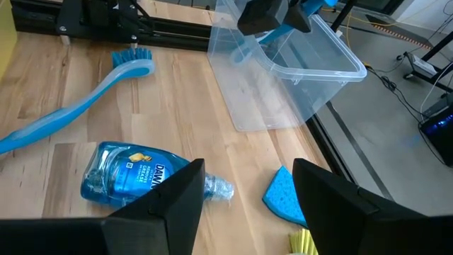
**Question:** How far are the pincers' tips from the blue-handled brush located at (132, 60)? No need to be exact.
**Answer:** 338 millimetres

**Question:** The yellow-green dish brush located at (301, 239): left or right of the hand?
**Answer:** right

**Question:** Where's the soap bottle relative to the claw, left or right?
**Answer:** left

**Question:** What's the tool-frame vertical offset between the gripper's line and the blue sponge? No need to be exact.
**Answer:** 149 millimetres down

